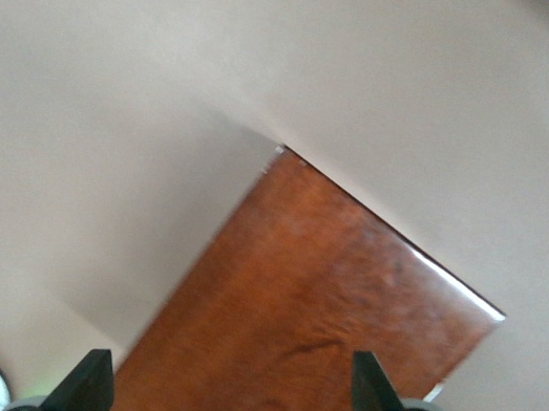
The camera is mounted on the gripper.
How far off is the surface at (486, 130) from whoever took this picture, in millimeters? approximately 559 millimeters
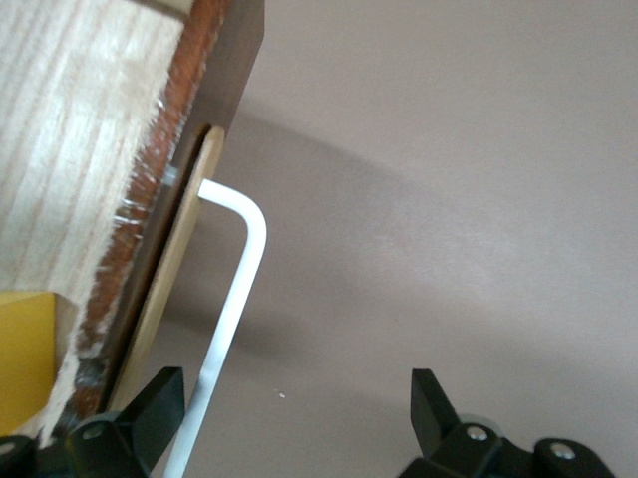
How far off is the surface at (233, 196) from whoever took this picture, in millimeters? approximately 138 millimeters
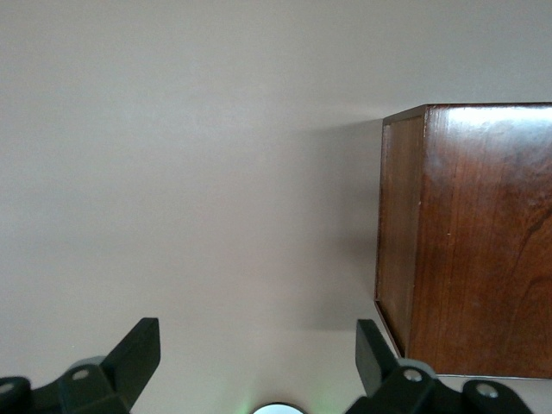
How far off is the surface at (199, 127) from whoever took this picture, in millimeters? approximately 603 millimeters
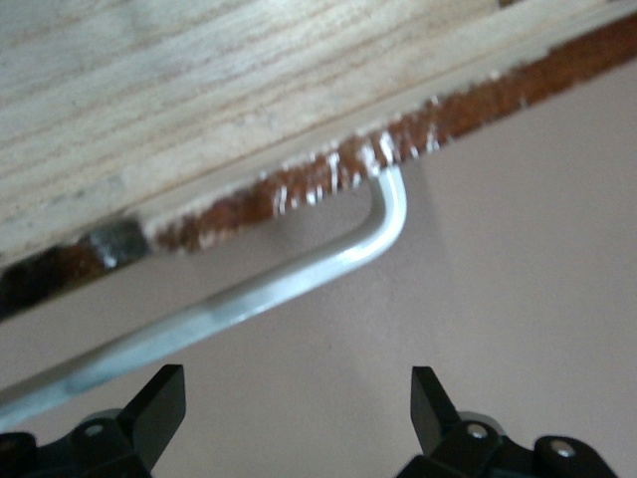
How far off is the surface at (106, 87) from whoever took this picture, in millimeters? approximately 222 millimeters
